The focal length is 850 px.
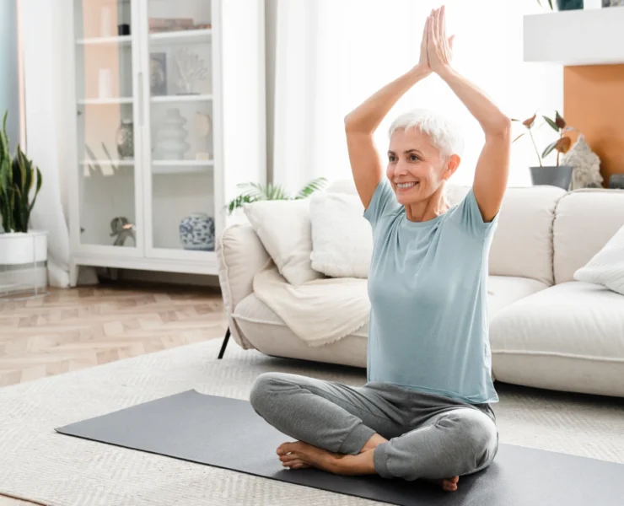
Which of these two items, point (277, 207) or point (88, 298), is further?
point (88, 298)

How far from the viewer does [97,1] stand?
5312 mm

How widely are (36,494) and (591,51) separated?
284cm

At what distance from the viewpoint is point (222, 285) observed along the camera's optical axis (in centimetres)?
331

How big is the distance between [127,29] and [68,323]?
6.46 feet

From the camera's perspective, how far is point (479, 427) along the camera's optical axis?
1.83 meters

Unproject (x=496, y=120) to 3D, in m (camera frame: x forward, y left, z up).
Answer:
(1.77, -0.39, 0.28)

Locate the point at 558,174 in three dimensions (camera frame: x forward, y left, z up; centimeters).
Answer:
(368, -107, 34)

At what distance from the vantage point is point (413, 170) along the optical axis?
1902mm

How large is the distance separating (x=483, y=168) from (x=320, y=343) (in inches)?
51.7

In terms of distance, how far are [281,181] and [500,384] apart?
2471 millimetres

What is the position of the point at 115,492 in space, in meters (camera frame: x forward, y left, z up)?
(1.89, 0.44, -0.54)

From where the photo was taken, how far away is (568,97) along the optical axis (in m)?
3.97

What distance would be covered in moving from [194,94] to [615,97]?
2.39 meters

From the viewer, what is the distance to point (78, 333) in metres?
3.97

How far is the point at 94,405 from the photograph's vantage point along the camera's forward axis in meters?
2.68

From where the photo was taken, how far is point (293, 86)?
5.04 m

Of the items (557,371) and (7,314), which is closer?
(557,371)

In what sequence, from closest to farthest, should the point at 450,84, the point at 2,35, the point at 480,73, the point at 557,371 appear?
the point at 450,84, the point at 557,371, the point at 480,73, the point at 2,35

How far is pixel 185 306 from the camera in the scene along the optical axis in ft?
15.5

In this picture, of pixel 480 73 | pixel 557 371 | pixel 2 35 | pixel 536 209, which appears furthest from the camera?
pixel 2 35

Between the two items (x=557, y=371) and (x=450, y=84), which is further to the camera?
(x=557, y=371)

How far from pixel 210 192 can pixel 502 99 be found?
1.76 m
